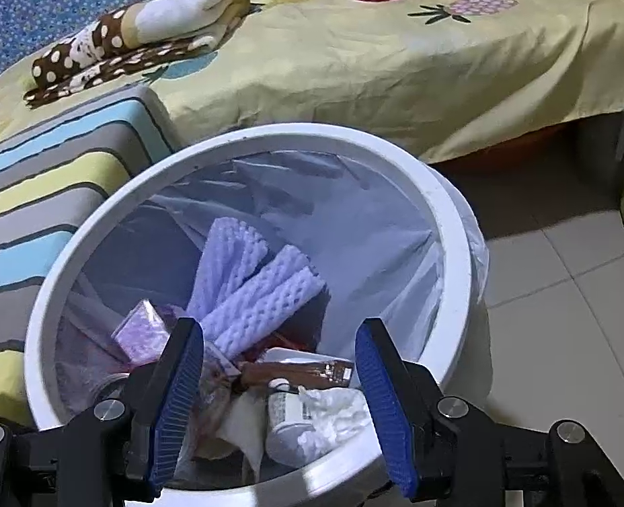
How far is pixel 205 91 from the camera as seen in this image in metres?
0.540

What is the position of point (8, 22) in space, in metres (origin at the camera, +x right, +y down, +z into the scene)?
(-1.145, -0.876, 1.081)

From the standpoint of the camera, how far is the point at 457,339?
14.7cm

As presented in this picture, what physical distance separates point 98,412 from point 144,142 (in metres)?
0.380

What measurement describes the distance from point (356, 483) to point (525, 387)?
0.582 meters

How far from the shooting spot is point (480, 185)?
88.6 centimetres

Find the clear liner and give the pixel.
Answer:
(353,219)

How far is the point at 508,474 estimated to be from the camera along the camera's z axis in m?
0.068

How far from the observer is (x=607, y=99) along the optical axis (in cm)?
51.5

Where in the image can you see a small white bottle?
(286, 417)

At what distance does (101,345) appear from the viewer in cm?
24.0

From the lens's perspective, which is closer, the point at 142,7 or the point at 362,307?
the point at 362,307

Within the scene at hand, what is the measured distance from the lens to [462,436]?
7.3 centimetres

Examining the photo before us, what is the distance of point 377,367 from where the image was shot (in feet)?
0.334

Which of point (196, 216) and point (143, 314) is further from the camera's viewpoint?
point (196, 216)

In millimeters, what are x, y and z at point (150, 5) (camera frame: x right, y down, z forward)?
(-294, -463, 633)

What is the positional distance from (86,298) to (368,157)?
201mm

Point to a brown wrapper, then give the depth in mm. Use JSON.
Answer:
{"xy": [292, 374], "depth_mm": 235}

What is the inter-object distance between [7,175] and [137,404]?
43.8 centimetres

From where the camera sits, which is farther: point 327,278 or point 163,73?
point 163,73
